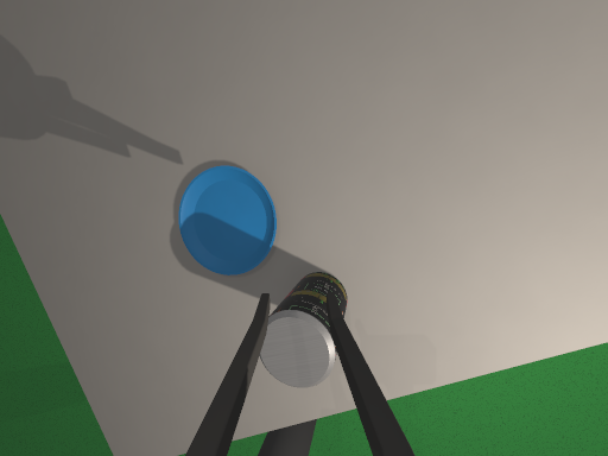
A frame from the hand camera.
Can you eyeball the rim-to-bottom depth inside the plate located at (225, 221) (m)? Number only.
0.009

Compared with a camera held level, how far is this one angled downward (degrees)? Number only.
74

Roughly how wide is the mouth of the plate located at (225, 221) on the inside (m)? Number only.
0.137

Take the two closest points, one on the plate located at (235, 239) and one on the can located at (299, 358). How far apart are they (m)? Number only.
0.052

